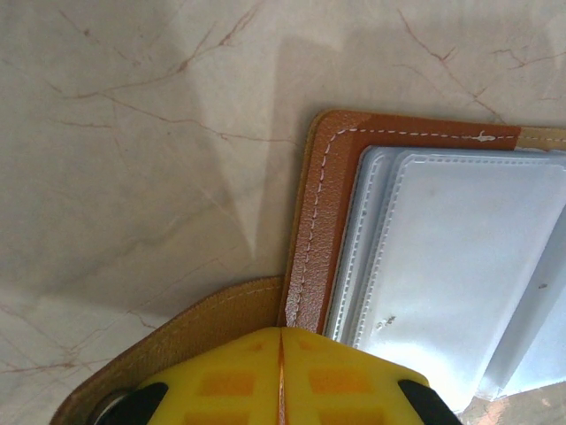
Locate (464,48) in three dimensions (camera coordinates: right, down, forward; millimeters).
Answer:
(42, -37, 77)

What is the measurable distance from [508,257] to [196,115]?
9.2 cm

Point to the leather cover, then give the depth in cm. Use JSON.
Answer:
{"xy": [323, 204], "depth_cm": 7.7}

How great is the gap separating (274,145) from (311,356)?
0.04 m

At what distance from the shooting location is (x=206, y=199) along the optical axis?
0.07 m

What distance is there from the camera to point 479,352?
0.12 meters

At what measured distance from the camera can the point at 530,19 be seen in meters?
0.08

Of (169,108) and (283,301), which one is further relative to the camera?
(283,301)

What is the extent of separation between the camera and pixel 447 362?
112 mm

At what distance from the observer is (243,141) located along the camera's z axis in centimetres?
7.0

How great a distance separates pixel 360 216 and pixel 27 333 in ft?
0.25

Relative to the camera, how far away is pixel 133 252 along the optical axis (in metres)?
0.07

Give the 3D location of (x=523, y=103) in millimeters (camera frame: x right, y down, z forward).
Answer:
(64, -29, 89)

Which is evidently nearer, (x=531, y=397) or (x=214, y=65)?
(x=214, y=65)

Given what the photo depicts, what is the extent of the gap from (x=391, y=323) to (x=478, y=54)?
0.07 meters

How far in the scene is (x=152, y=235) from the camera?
72 mm

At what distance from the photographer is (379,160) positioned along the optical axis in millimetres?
73

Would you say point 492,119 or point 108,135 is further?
point 492,119
